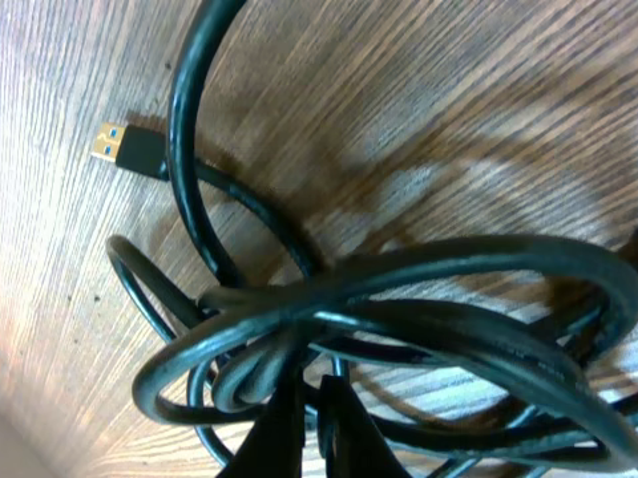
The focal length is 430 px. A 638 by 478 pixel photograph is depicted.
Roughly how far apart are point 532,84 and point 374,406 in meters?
0.120

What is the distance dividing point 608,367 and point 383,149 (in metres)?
0.075

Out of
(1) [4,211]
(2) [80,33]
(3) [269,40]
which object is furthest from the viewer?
(1) [4,211]

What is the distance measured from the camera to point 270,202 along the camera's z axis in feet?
0.435

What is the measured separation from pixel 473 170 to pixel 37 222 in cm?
22.5

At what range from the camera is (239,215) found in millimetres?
143

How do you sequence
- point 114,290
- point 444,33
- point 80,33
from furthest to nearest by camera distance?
point 114,290 > point 80,33 > point 444,33

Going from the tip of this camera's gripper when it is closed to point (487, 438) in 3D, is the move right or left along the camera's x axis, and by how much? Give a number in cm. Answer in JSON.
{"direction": "right", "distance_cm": 4.4}

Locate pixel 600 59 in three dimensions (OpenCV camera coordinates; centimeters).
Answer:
(4.9, -3.2, 7.5)

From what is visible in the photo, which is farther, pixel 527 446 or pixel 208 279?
pixel 208 279

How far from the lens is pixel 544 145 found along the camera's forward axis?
8.7 centimetres

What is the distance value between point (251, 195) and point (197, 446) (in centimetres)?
20.4

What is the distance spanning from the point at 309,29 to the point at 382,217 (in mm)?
49

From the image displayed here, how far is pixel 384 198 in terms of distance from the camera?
112mm

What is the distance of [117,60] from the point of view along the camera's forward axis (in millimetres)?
136

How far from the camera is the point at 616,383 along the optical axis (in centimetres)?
10.4

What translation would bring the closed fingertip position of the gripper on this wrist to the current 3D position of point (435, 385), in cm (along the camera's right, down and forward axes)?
(3.7, 1.2, 4.1)

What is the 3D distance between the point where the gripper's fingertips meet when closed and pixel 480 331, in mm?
39

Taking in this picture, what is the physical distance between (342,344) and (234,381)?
0.033 meters

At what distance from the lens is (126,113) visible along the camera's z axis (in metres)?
0.147

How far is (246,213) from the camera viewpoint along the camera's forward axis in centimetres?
14.1

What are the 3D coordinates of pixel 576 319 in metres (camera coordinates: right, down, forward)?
(0.058, 0.018, 0.096)

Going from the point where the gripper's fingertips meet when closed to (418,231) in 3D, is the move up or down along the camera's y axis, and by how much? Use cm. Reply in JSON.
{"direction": "up", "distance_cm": 3.6}

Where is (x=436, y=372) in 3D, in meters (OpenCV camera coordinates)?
(0.036, 0.041, 0.132)

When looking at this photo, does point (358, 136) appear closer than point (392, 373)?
Yes

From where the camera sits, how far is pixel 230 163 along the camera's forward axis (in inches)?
5.25

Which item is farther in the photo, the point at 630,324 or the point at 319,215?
the point at 319,215
